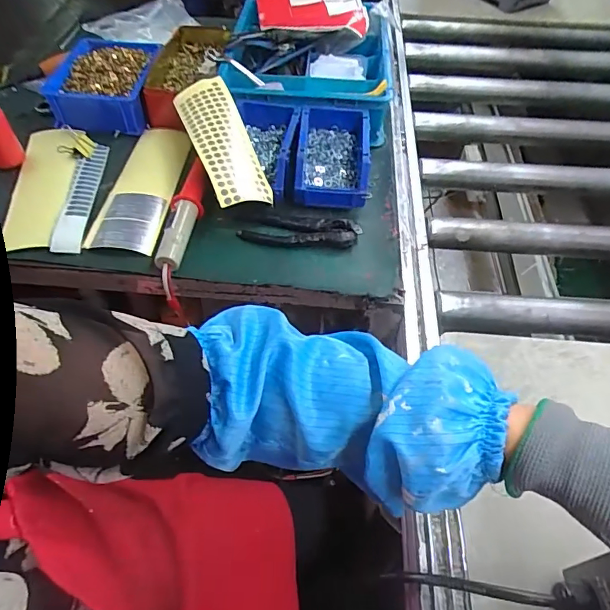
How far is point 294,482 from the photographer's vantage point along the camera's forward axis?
36.46 inches

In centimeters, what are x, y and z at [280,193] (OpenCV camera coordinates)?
(-3.4, -15.7, 66.0)

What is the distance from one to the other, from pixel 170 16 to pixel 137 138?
354 mm

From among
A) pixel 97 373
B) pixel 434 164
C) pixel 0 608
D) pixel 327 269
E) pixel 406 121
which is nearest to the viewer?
pixel 0 608

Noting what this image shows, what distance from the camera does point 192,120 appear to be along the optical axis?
2.224 feet

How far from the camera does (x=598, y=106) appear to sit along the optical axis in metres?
1.03

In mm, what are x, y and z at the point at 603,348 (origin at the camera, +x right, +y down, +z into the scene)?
(359, 53, 566)

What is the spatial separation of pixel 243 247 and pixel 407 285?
0.22m

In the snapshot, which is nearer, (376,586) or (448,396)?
(448,396)

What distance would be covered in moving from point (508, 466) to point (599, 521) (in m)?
0.05

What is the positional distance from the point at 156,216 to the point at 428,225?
405 millimetres

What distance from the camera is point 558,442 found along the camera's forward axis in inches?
9.73

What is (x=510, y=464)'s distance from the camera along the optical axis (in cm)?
25.4

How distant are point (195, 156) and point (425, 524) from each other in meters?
0.53

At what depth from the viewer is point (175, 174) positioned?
78.8 centimetres

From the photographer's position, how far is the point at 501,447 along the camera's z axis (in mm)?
253

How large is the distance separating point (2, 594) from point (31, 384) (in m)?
0.10

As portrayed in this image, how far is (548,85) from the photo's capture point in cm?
100.2

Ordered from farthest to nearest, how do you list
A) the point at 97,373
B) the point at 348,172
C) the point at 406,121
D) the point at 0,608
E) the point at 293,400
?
the point at 406,121, the point at 348,172, the point at 293,400, the point at 97,373, the point at 0,608

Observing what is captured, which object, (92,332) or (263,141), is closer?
(92,332)

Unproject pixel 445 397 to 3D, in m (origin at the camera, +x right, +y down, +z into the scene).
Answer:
(0.076, 0.050, 0.256)

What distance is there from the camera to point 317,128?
737mm
